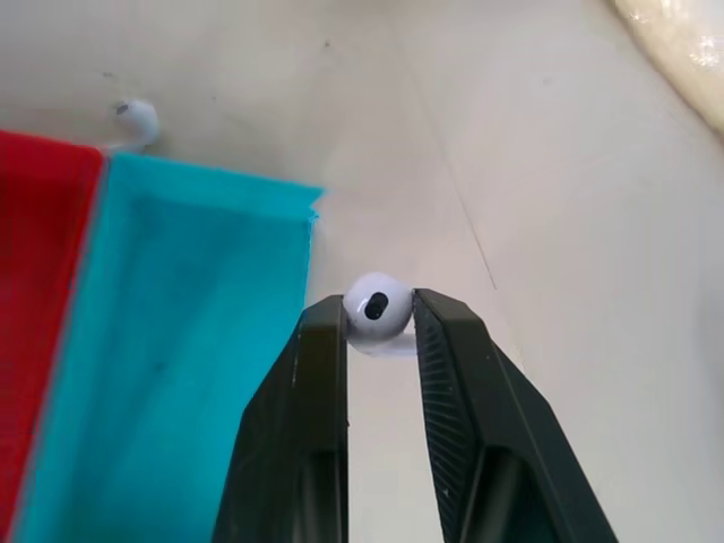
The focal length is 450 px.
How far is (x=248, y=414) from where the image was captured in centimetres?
6.7

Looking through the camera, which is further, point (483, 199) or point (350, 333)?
point (483, 199)

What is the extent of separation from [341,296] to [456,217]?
0.560 ft

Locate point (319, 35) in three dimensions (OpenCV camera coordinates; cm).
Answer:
(-2.1, -13.6, 25.6)

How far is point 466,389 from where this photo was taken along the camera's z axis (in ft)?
0.212

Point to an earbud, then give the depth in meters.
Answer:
(379, 304), 0.100 meters

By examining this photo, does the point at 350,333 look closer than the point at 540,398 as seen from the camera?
No

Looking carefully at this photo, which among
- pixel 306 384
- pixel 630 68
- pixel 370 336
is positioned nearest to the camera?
pixel 306 384

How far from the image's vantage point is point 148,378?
0.177m

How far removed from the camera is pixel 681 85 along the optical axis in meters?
0.342

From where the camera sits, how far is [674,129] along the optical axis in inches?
13.04

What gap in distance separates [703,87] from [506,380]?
1.334ft

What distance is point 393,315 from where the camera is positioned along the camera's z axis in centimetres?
9.8

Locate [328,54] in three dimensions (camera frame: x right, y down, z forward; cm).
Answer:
(-1.6, -12.5, 25.5)

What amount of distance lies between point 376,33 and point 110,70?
0.150m

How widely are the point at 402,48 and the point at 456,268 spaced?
0.142 meters

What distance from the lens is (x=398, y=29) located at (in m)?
0.277

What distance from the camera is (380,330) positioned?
0.097 m
